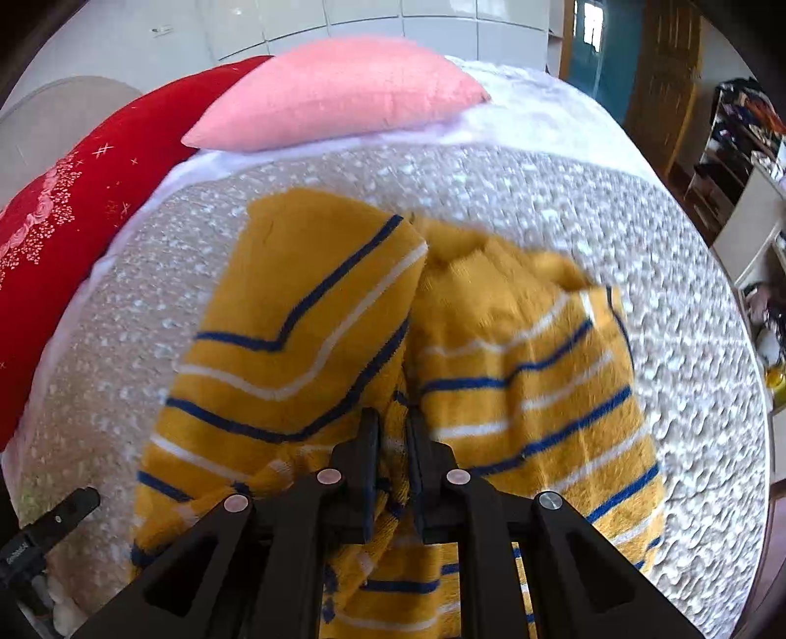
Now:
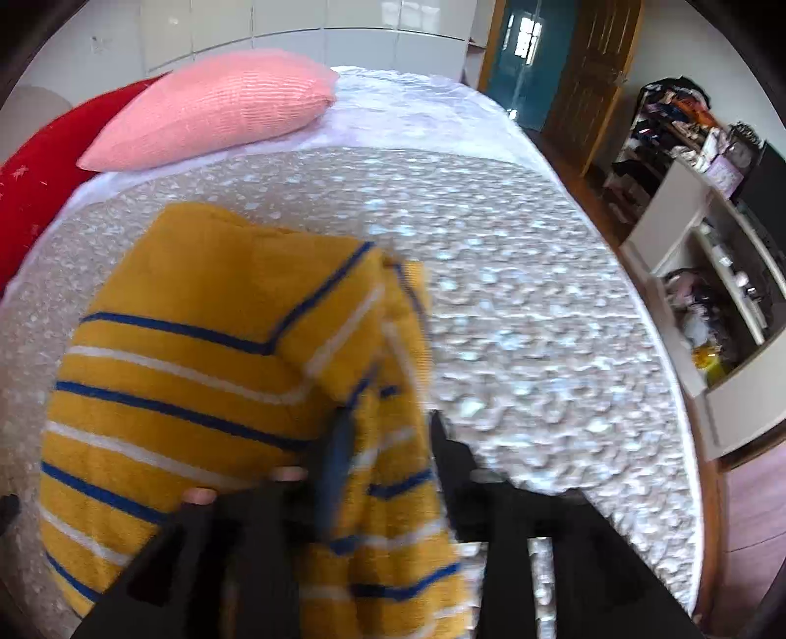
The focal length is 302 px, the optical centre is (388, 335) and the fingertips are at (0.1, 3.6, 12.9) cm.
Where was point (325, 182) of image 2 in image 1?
[494, 184]
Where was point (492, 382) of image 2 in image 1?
[664, 399]
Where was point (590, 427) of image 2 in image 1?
[718, 439]
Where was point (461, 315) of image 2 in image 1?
[641, 336]
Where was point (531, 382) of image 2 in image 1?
[686, 399]
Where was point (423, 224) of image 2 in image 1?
[596, 242]
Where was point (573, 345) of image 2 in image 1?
[709, 368]
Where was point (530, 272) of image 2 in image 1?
[679, 298]
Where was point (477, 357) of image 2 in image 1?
[654, 375]
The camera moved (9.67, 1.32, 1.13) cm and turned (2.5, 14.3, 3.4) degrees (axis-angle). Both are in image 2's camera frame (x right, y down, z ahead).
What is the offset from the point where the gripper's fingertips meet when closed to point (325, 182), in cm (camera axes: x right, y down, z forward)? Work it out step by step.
In image 1: (494, 184)
Lens distortion: too large to triangulate
Estimated depth ≈ 28.8 cm
Right of the camera ≈ -6.8 cm
Down from the camera ≈ -16.3 cm
From the fingertips = (right, down, depth) - fingertips = (-6.8, -16.3, 28.8) - (0.1, 3.6, 12.9) = (-6.9, -19.9, 15.9) cm
Between the fingers? no
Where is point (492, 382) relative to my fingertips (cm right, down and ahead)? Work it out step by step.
In image 1: (664, 399)
Lens distortion: too large to triangulate
Estimated depth ≈ 17.6 cm
Right of the camera ≈ 6.4 cm
Down from the camera ≈ 2.9 cm
From the fingertips = (right, down, depth) - fingertips = (6.4, 2.9, 17.6) - (0.1, 3.6, 12.9) = (6.3, -0.7, 4.7) cm
Between the fingers? no
